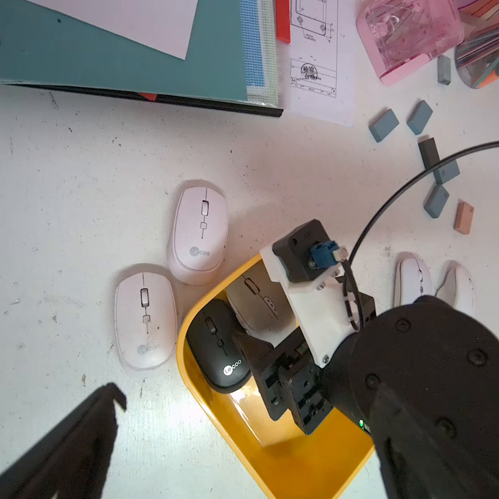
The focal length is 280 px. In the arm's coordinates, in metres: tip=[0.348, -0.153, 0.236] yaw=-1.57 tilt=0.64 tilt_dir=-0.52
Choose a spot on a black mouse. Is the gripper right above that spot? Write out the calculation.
Black mouse: at (215, 324)
Going straight down, the gripper lands at: (174, 315)
Gap right in the picture: about 0.041 m
Gap up in the picture: about -0.011 m
Picture right, in the arm's axes = (cos(yaw), sin(yaw)) = (cos(-1.57), sin(-1.57)) = (0.001, -1.000)
Picture up, in the arm's axes = (-sin(yaw), cos(yaw)) = (1.000, 0.001)
Move = gap right * picture right + gap up * picture up = 0.041 * (0.001, -1.000) + (-0.011) * (1.000, 0.001) = (-0.011, -0.041) m
Goal = tip + move = (0.348, -0.153) + (-0.011, -0.041) = (0.337, -0.194) m
Length of the move = sqrt((-0.011)^2 + (-0.041)^2) = 0.042 m
Lined up (within 0.02 m)? 0.042 >= 0.02, so no
